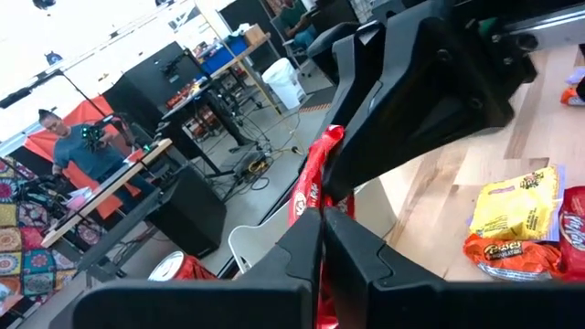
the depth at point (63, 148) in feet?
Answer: 9.3 ft.
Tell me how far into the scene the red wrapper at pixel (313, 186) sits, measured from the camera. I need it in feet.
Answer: 0.4 ft.
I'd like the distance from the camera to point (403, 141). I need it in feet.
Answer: 0.4 ft.
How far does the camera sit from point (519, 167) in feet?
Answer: 1.1 ft.
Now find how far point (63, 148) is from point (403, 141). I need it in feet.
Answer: 11.6 ft.
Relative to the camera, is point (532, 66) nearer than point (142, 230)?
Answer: Yes.
